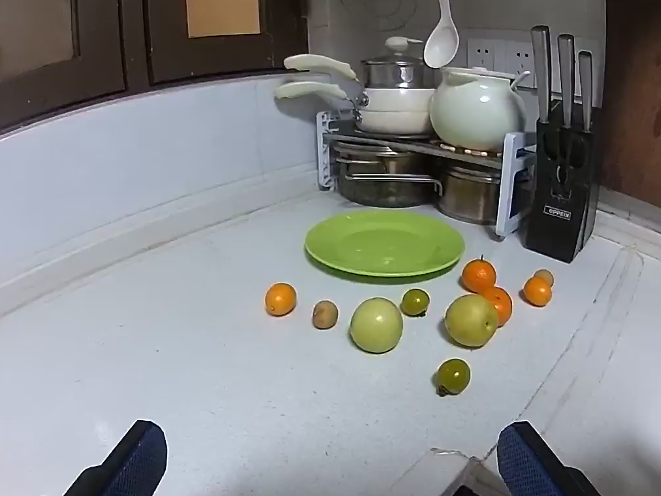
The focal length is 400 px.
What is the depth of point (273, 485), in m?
0.255
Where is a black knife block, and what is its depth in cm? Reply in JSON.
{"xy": [563, 212], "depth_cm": 50.4}
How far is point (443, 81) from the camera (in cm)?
54.0
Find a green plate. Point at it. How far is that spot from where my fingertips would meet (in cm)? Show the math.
Where the fingertips would meet: at (332, 413), depth ≈ 13.1 cm
Green plate: at (388, 242), depth ≈ 58.1 cm
Ahead = object depth - fingertip depth = 58.1 - 13.1 = 45.0 cm
Right of the fingertips ≈ 8.2 cm
Down from the fingertips ≈ -13.2 cm
Distance = √(ahead² + right² + down²) = √(45.0² + 8.2² + (-13.2)²) = 47.6 cm
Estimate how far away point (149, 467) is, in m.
0.091
